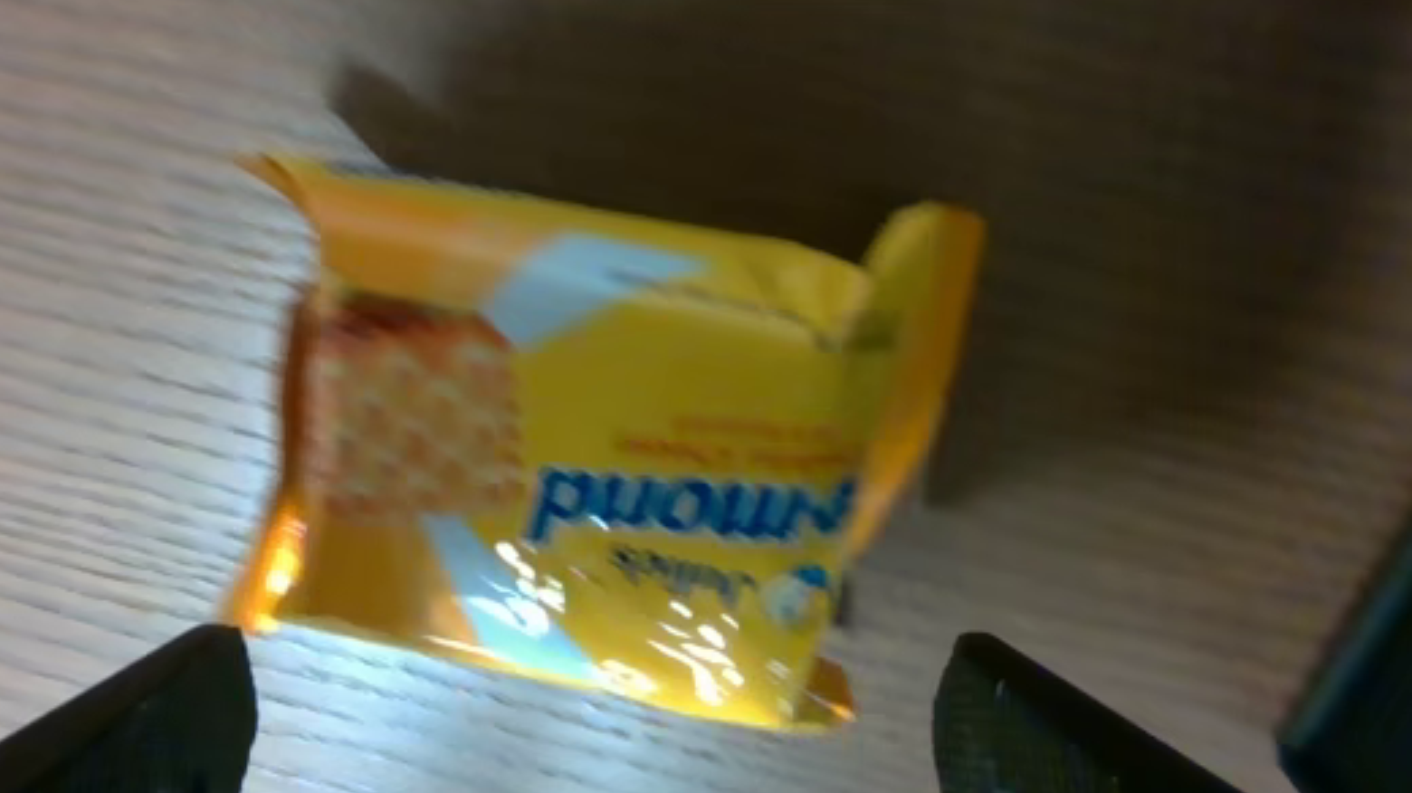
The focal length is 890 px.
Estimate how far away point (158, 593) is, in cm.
12.7
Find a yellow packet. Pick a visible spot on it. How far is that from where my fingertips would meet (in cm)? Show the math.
Where the fingertips would meet: pixel (578, 678), depth ≈ 9.5 cm
Yellow packet: pixel (615, 400), depth ≈ 8.5 cm
Ahead = object depth - fingertip depth = 8.5 - 9.5 = -1.0 cm
Right of the fingertips ≈ 0.4 cm
Down from the fingertips ≈ -3.0 cm
Total distance = sqrt(ahead^2 + right^2 + down^2) = sqrt((-1.0)^2 + 0.4^2 + (-3.0)^2) = 3.2 cm
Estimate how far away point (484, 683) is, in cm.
12.6
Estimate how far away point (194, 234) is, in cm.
10.9
